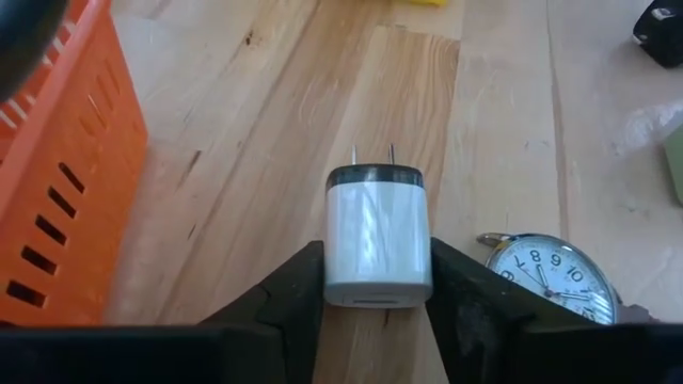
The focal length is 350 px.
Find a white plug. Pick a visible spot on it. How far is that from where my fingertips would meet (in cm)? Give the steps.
Where the fingertips would meet: pixel (375, 256), depth ≈ 11.0 cm
White plug: pixel (378, 255), depth ≈ 8.5 cm
Ahead = object depth − fingertip depth = 8.5 − 11.0 = -2.5 cm
Right of the fingertips ≈ -0.2 cm
Down from the fingertips ≈ -0.4 cm
Total distance = √(ahead² + right² + down²) = √((-2.5)² + (-0.2)² + (-0.4)²) = 2.5 cm
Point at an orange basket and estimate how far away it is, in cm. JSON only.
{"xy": [72, 124], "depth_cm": 7.9}
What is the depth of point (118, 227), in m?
0.113
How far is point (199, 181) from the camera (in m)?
0.129
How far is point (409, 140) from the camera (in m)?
0.141
